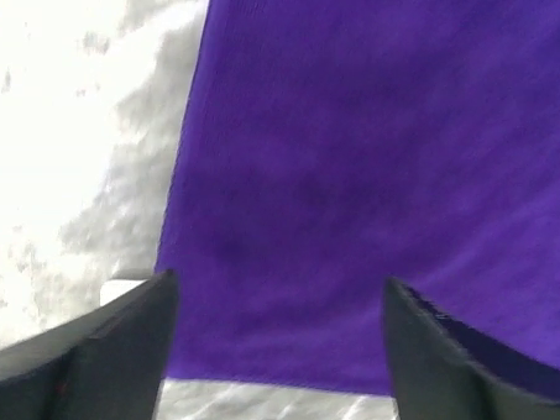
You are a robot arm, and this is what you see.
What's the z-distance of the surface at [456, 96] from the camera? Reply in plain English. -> It's about 7.8 inches away.
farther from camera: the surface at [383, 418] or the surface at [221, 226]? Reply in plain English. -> The surface at [383, 418].
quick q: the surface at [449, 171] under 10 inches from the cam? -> Yes.
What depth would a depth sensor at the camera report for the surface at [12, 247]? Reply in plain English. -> That's 7.4 inches.
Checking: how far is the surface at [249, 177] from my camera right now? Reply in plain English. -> It's about 7.6 inches away.
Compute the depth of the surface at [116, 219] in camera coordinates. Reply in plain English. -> I'd estimate 7.6 inches.
